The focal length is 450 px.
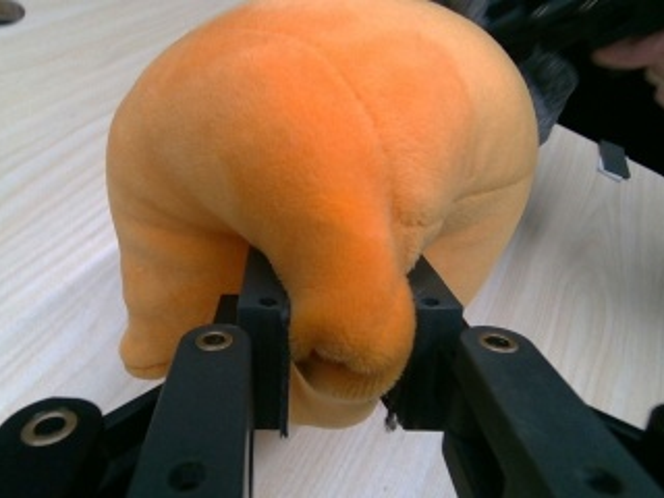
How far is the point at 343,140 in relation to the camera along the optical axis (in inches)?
2.83

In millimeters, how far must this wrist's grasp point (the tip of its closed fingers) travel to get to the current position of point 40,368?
138

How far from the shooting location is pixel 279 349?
0.077 metres

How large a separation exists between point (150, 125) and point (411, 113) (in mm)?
47

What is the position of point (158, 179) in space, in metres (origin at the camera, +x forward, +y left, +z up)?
(0.085, 0.034, 0.013)

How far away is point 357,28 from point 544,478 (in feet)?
0.233

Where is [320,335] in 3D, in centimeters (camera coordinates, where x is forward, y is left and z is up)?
(7.8, 0.2, -1.5)

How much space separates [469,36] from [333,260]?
6.1 centimetres

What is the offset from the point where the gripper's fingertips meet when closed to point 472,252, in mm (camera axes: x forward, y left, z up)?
(8, -37, 7)

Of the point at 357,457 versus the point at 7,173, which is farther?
the point at 7,173

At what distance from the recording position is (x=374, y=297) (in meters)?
0.074

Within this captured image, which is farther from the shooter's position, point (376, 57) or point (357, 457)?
point (357, 457)

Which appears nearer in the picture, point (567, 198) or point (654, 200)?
point (567, 198)

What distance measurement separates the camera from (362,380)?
0.080 metres

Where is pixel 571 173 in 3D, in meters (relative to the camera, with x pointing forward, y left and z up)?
(0.379, -0.191, 0.061)

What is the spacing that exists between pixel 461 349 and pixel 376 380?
0.016 meters

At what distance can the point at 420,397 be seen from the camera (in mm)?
83

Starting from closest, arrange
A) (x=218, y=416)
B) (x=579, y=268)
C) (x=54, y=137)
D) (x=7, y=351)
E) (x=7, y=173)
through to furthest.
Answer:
(x=218, y=416)
(x=7, y=351)
(x=7, y=173)
(x=54, y=137)
(x=579, y=268)

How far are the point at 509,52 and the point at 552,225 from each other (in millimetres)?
142

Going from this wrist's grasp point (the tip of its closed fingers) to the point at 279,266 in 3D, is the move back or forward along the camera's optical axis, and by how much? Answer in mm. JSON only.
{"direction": "back", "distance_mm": 33}

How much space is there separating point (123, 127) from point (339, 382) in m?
0.064

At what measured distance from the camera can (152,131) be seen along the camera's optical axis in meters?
0.080

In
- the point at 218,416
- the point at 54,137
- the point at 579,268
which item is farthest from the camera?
the point at 579,268

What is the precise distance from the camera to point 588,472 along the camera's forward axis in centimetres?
5.1

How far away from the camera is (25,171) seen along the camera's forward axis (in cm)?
23.1

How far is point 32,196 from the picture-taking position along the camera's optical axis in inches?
8.75

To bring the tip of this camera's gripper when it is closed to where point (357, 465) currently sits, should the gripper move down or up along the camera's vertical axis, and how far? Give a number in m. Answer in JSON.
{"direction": "down", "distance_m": 0.082}
